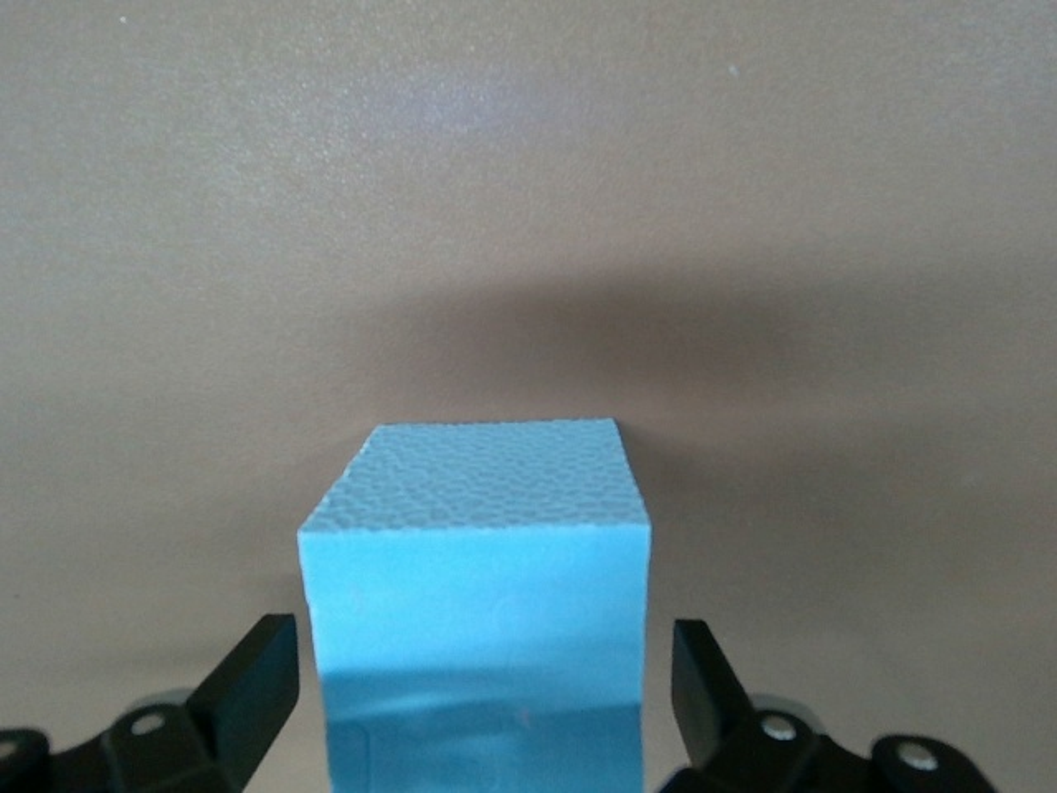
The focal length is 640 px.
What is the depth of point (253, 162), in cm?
14.5
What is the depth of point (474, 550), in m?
0.102
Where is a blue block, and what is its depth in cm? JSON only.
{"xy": [474, 554], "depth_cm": 10.2}
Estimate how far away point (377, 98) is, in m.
0.141
